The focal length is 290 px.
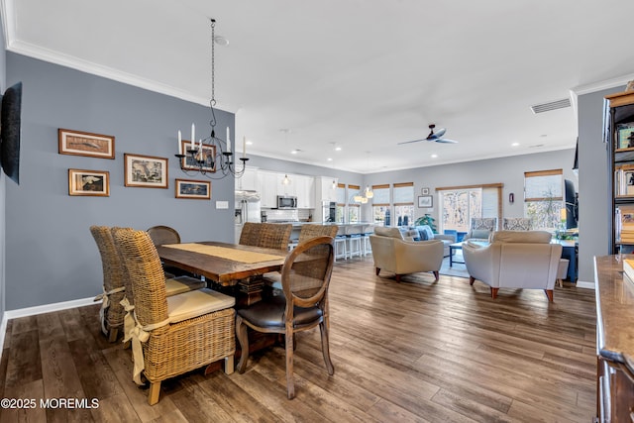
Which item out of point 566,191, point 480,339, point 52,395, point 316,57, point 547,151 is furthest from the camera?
point 547,151

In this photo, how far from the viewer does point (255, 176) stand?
7496 mm

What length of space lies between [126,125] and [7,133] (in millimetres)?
1884

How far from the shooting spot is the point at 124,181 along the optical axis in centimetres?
360

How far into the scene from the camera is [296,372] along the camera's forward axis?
6.55 ft

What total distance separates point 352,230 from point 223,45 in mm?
5814

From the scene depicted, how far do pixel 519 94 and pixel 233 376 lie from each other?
4934 mm

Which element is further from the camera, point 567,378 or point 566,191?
point 566,191

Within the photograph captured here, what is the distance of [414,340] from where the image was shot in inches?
98.3

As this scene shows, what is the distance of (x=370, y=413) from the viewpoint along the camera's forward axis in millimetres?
1586

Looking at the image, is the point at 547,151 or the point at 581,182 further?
the point at 547,151

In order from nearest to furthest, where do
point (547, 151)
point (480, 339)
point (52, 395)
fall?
point (52, 395)
point (480, 339)
point (547, 151)

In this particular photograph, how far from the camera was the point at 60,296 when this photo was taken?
3.19 m

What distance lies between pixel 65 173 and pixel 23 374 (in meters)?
2.15

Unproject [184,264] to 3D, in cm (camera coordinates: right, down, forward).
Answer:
(-94, 38, 204)

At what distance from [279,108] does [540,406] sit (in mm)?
4551

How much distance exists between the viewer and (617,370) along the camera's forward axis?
0.52m

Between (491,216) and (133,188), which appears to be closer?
(133,188)

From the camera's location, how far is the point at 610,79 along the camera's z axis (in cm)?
363

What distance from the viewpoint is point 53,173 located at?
3160mm

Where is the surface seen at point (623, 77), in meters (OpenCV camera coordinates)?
(3.83, -1.67, 3.59)

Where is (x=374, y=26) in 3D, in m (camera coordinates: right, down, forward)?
(0.53, -1.71, 2.65)

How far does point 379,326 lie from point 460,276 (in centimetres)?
284
